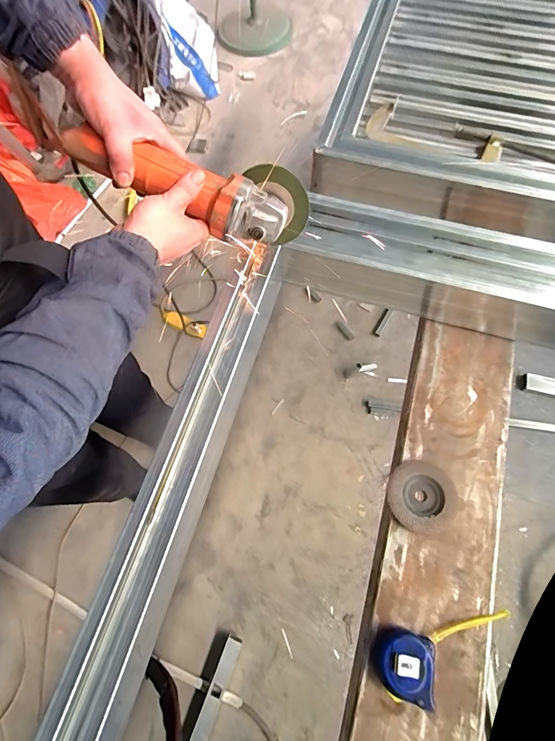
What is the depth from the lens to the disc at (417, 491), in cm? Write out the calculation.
Edges: (421, 460), (421, 532)
True size parallel to the image plane ≈ 10.3 cm
Size in pixels = 532 − 460 = 72 px
Focal length ≈ 360 px
Distance from the camera = focal length × true size ÷ size in pixels = 360 × 10.3 ÷ 72 = 51.5 cm
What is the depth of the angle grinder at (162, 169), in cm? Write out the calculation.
Edges: (64, 151), (309, 201)
True size parallel to the image plane ≈ 32.8 cm
Size in pixels = √((309 − 64)² + (201 − 151)²) = 250 px
Distance from the camera = focal length × true size ÷ size in pixels = 360 × 32.8 ÷ 250 = 47.2 cm
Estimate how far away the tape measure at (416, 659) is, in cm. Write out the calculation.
Edges: (377, 631), (509, 614)
True size parallel to the image plane ≈ 16.1 cm
Size in pixels = √((509 − 377)² + (631 − 614)²) = 133 px
Distance from the camera = focal length × true size ÷ size in pixels = 360 × 16.1 ÷ 133 = 43.6 cm
